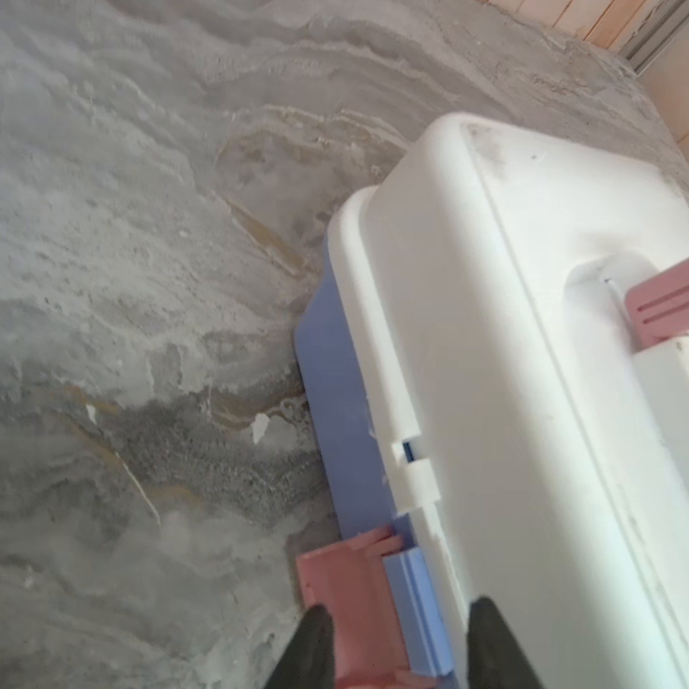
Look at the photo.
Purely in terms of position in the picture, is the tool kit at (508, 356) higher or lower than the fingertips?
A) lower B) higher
B
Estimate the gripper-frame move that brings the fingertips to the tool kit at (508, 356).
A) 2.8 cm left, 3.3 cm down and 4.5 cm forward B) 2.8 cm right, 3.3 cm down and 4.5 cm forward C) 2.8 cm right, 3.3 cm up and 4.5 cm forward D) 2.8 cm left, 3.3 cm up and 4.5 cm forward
C
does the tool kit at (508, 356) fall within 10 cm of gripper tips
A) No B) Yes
B
